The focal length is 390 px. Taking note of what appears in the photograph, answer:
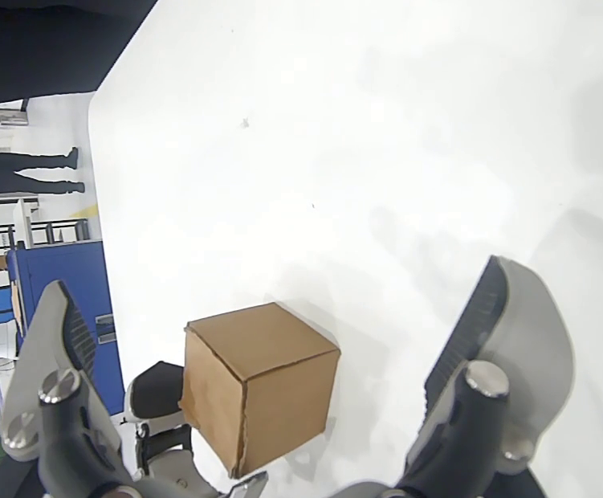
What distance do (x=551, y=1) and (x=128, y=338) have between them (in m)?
0.65

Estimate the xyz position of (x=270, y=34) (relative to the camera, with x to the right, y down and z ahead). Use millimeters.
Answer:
(-18, -157, 280)

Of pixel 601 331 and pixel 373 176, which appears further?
pixel 373 176

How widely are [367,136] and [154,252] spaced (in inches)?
13.91

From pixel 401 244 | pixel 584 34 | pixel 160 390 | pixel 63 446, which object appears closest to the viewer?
pixel 63 446

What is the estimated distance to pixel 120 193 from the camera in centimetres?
57.4

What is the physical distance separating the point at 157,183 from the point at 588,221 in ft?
1.36

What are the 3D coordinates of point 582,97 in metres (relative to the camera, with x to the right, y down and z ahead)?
(0.110, -0.059, 0.158)

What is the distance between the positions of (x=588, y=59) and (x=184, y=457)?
34.1cm

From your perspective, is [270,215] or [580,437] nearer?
[580,437]

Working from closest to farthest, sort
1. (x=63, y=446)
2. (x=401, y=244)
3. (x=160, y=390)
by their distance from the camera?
(x=63, y=446), (x=401, y=244), (x=160, y=390)

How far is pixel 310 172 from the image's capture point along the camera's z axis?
0.27m

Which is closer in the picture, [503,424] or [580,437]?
[503,424]

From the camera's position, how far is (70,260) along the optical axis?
122.7 centimetres

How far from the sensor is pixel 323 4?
243mm

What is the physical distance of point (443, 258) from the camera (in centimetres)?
20.7

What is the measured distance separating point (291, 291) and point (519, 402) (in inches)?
9.03

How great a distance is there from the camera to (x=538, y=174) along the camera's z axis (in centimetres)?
17.3

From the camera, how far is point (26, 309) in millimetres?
1136

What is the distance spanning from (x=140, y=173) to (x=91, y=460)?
0.49 metres

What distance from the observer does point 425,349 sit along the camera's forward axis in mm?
221

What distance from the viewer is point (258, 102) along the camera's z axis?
300 mm

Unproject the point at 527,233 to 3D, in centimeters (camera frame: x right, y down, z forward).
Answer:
(10.0, -0.7, 17.8)
